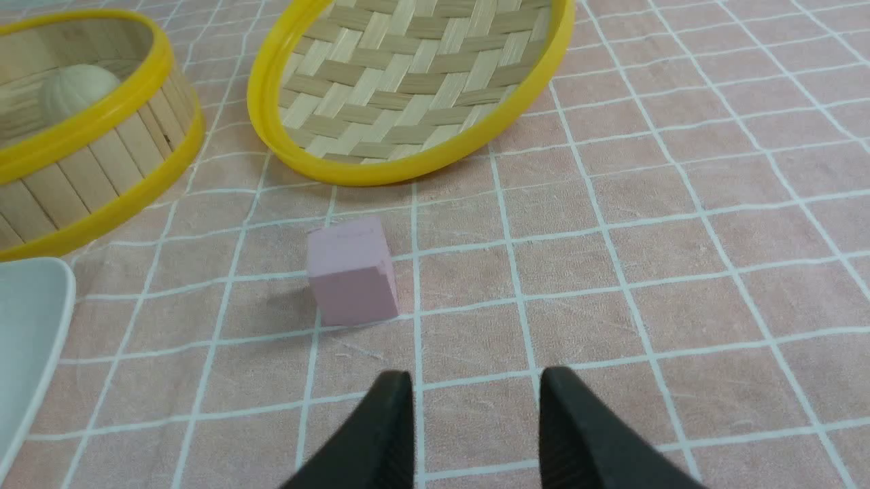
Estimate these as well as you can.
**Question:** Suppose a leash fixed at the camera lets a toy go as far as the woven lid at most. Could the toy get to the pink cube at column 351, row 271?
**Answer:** yes

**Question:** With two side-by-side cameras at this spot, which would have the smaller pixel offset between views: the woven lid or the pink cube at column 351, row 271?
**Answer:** the woven lid

